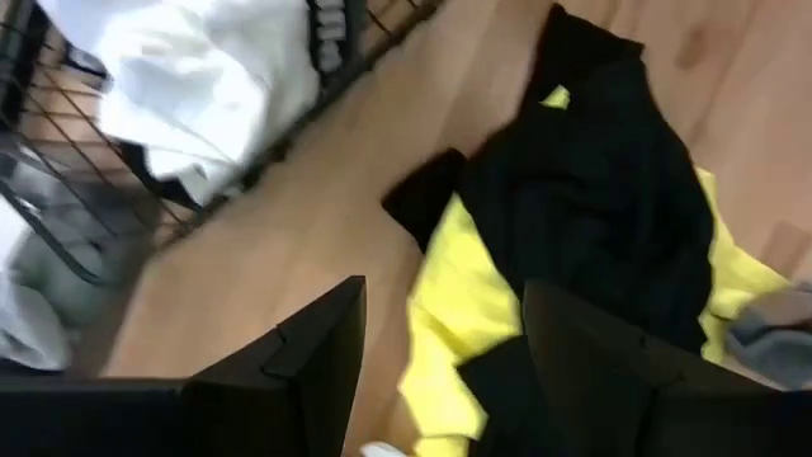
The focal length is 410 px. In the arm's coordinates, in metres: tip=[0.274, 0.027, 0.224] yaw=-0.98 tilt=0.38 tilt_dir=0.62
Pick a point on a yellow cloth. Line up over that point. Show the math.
Yellow cloth: at (463, 302)
Spot straight below the gripper: (427, 267)
Gap right in the image ≈ 0.023 m
Gap up in the image ≈ -0.023 m
Image right, in the arm's axes = (cos(yaw), sin(yaw)) = (cos(-0.98), sin(-0.98)) = (0.557, -0.830)
Image up, in the arm's axes = (-sin(yaw), cos(yaw)) = (0.830, 0.557)
Move = gap right × image right + gap up × image up = 0.023 × (0.557, -0.830) + (-0.023) × (0.830, 0.557) = (-0.006, -0.032) m
Goal = tip + move = (0.274, 0.027) + (-0.006, -0.032) = (0.268, -0.005) m
Distance to move = √((-0.006)² + (-0.032)²) = 0.033 m
Lined up before the move (within 0.02 m)? 0.033 ≥ 0.02, so no
